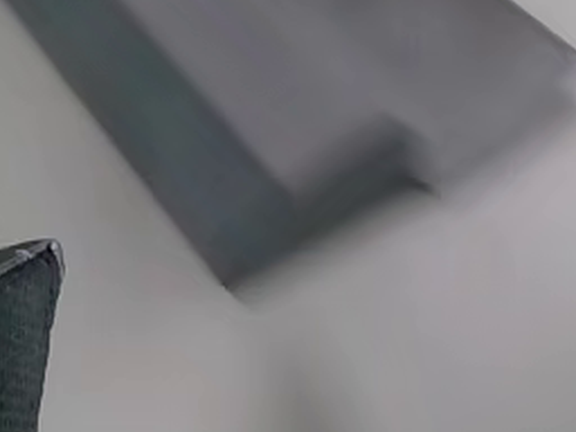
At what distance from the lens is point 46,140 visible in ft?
0.77

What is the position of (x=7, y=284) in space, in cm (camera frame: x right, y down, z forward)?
(-2.6, 0.6, 8.4)

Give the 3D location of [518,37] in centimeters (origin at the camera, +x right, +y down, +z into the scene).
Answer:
(7.2, -5.6, 27.5)

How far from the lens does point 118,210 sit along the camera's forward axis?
0.728 feet

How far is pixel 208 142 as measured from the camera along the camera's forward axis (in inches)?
9.38

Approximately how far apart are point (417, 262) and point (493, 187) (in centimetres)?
3.5

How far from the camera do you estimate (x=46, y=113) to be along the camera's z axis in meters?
0.24

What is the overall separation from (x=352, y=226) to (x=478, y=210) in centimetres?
3.4

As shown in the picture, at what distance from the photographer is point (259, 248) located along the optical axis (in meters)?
0.22

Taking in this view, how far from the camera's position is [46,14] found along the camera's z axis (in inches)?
10.50

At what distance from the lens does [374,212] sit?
227mm

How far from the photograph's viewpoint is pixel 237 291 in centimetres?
20.9

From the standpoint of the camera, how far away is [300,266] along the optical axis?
0.22 metres

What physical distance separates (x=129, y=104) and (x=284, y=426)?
0.10 meters

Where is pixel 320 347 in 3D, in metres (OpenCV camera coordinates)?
(0.008, 0.030, 0.201)
